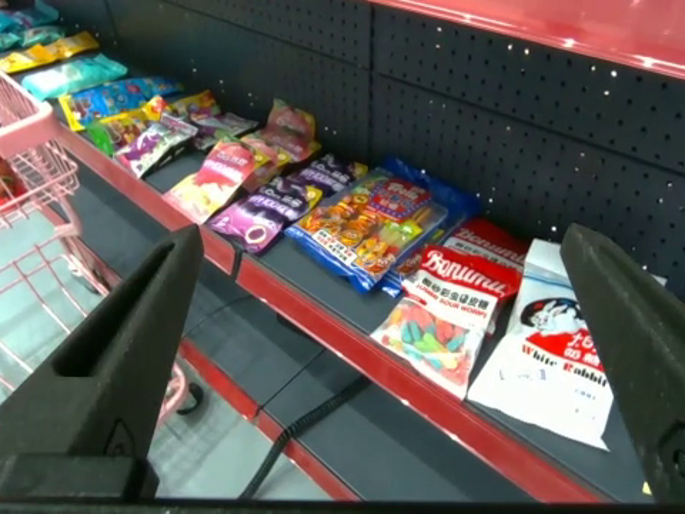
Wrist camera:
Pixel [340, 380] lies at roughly 37.8 inches from the camera.
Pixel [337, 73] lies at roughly 30.1 inches from the camera.
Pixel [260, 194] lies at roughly 29.5 inches from the camera.
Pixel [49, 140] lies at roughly 21.4 inches from the camera.
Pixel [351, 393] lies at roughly 36.9 inches from the camera.
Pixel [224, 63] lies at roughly 37.6 inches from the camera.
